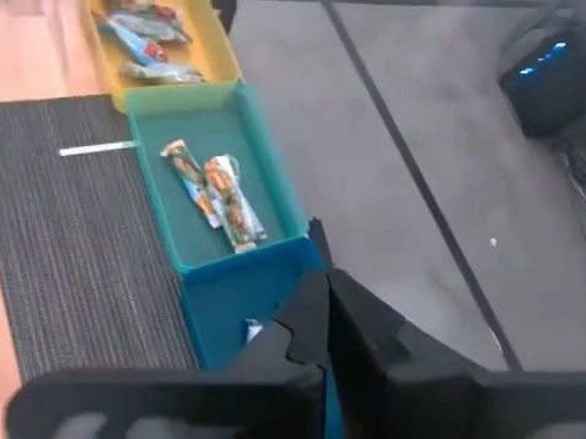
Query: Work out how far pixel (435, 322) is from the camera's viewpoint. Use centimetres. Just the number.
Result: 168.1
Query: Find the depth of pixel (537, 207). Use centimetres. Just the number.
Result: 226.7
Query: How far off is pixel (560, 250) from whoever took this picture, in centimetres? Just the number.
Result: 221.5
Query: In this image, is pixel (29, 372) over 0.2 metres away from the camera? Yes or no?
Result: yes
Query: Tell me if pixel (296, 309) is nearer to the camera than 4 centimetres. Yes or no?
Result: no
